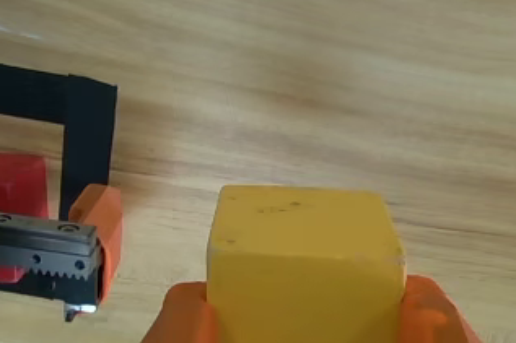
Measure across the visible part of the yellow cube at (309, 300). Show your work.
Real size ≈ 4.0 cm
Opposite edges: (206, 296), (397, 304)
Apparent size = sqrt((397 - 206)^2 + (304 - 296)^2) = 191 px
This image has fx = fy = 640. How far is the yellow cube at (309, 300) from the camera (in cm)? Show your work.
Depth = focal length * real size / apparent size = 640 * 4.0 / 191 = 13.4 cm
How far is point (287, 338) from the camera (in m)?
0.138
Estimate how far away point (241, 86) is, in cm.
25.3
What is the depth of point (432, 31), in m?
0.244
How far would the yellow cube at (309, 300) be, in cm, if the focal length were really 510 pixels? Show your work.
Depth = focal length * real size / apparent size = 510 * 4.0 / 191 = 10.7 cm
